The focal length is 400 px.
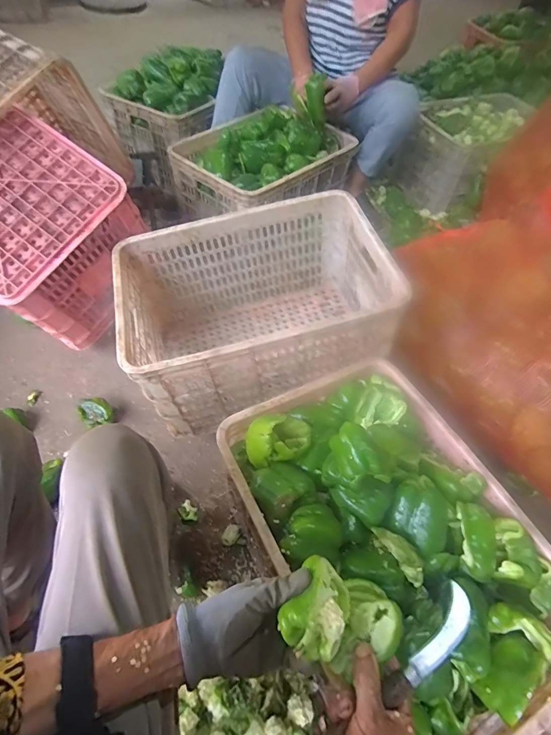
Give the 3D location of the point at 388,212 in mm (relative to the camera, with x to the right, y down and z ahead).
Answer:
(525, -719, 1862)

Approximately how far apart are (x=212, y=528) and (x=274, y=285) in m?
0.661

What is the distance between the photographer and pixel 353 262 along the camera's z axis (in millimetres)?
1007

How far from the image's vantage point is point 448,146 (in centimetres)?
175.1

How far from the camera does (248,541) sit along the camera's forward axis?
2.743 feet

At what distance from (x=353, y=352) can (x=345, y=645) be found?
1.792ft

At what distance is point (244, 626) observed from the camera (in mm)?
360

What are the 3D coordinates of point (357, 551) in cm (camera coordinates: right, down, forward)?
(11.9, 26.7, 58.1)

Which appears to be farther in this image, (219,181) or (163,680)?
(219,181)

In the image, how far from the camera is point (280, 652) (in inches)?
14.93

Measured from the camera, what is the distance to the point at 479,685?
1.640 ft

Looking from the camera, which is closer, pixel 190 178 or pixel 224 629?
pixel 224 629

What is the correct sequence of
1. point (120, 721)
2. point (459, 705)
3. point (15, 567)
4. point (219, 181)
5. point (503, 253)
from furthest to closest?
point (219, 181) → point (503, 253) → point (15, 567) → point (459, 705) → point (120, 721)

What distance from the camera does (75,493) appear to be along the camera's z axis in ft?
1.327

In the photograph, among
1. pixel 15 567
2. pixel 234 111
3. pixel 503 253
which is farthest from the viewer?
pixel 234 111

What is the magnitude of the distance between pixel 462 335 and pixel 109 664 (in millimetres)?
933

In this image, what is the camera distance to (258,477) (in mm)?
609

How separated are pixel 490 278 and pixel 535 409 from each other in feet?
1.258

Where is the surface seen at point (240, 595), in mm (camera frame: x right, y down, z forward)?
(-32, 212, 373)

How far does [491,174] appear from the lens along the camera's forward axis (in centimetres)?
163.6

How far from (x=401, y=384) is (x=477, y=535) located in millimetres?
291

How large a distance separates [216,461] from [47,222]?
0.647 meters

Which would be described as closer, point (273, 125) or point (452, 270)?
point (452, 270)
